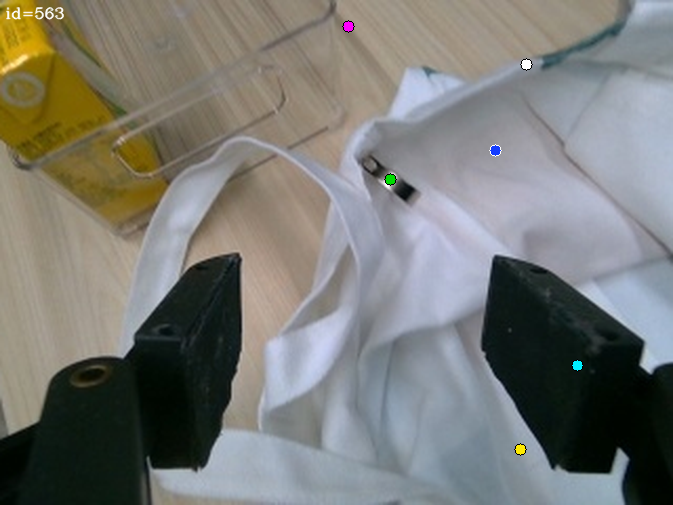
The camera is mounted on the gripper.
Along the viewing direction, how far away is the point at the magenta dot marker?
Looking through the camera, the point at the magenta dot marker is about 30.2 centimeters away.
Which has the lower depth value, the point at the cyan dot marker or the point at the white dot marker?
Between the point at the cyan dot marker and the point at the white dot marker, the one closer to the camera is the point at the cyan dot marker.
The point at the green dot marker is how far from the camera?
By my estimate, the point at the green dot marker is 22.0 centimeters from the camera.
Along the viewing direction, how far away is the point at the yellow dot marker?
The point at the yellow dot marker lies at roughly 19.4 centimeters from the camera.
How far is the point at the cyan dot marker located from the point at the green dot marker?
The distance separating the point at the cyan dot marker and the point at the green dot marker is roughly 16.0 centimeters.
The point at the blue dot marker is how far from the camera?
From the lens, the point at the blue dot marker is about 23.2 centimeters away.
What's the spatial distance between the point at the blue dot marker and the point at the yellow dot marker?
Straight-line distance, the point at the blue dot marker to the point at the yellow dot marker: 13.9 centimeters.
